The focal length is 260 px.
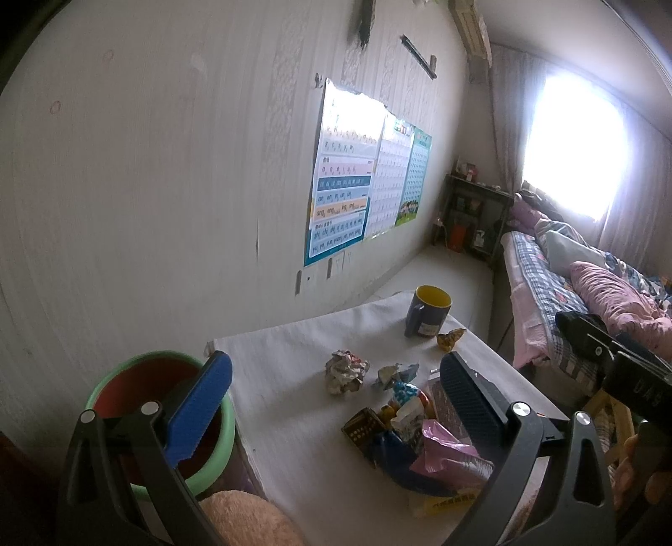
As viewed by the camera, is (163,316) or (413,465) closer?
(413,465)

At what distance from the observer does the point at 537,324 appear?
0.574m

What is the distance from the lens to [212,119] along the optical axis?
14.54 inches

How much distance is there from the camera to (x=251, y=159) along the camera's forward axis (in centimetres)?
49.3

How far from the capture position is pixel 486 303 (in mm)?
1571

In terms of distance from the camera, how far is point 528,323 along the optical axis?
0.625 meters

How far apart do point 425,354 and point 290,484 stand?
348 mm

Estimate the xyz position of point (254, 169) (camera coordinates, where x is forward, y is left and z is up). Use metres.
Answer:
(0.512, 0.181, 0.253)

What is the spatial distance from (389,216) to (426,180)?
596mm

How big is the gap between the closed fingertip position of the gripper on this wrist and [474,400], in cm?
7.5

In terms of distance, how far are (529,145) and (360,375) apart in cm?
286.5

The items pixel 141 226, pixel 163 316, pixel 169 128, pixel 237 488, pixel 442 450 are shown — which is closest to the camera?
pixel 442 450

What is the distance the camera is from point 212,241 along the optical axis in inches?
19.76

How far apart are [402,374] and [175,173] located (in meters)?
0.500

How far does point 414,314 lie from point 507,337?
62.5cm

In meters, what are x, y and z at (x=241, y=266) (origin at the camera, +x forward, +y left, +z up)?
(0.600, 0.232, 0.042)

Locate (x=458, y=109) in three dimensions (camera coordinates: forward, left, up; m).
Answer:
(1.759, -1.115, 1.583)

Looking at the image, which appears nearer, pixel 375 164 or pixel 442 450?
pixel 442 450

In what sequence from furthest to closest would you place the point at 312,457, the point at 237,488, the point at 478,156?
the point at 478,156, the point at 312,457, the point at 237,488

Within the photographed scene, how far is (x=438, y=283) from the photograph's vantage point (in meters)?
1.720

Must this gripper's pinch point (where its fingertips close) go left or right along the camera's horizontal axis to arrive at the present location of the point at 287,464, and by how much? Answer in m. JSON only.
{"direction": "left", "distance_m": 0.061}

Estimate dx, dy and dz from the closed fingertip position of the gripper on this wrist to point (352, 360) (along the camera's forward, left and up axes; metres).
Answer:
(0.251, -0.024, -0.082)

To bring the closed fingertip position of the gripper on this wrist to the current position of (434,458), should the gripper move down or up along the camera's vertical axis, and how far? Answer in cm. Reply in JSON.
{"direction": "down", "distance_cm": 13.3}

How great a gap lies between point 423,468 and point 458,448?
4.0cm

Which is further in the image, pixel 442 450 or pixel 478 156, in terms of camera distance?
pixel 478 156

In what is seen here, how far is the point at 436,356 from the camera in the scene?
0.472m

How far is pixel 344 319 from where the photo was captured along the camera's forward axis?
1.768ft
